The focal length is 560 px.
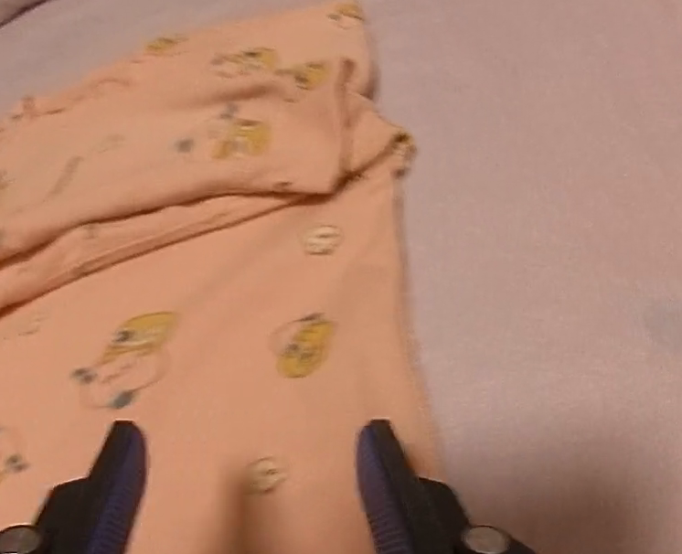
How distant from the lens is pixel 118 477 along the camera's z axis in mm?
90

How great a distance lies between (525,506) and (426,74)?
0.628ft

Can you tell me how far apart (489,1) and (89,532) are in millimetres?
301

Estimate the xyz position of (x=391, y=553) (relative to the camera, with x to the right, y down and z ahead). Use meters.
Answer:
(0.010, 0.046, 0.087)

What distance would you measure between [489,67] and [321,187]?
0.106 m

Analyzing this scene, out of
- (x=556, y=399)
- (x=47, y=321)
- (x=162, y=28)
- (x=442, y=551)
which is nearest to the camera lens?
(x=442, y=551)

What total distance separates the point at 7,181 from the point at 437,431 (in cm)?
28.6

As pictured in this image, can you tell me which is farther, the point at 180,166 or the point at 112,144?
the point at 112,144

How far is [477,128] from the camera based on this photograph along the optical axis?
0.222 m

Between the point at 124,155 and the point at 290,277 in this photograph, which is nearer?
the point at 290,277

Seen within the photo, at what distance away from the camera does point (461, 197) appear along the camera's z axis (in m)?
0.204

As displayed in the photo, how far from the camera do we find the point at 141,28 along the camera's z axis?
0.372 m

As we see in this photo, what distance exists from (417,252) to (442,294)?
0.065 ft

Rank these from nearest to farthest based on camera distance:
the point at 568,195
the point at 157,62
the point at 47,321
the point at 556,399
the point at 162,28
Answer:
1. the point at 556,399
2. the point at 568,195
3. the point at 47,321
4. the point at 157,62
5. the point at 162,28

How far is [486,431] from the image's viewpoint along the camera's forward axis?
154mm

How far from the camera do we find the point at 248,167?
0.725ft

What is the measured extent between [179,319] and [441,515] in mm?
138

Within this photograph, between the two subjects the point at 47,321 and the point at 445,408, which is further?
the point at 47,321

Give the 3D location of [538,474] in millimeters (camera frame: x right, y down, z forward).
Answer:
(56, 53, 142)

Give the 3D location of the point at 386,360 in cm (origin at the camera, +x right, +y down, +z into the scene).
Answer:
(1.4, 2.4, 16.5)

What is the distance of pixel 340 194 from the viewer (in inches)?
8.34

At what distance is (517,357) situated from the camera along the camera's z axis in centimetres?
16.4

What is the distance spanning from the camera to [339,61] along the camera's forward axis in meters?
0.233
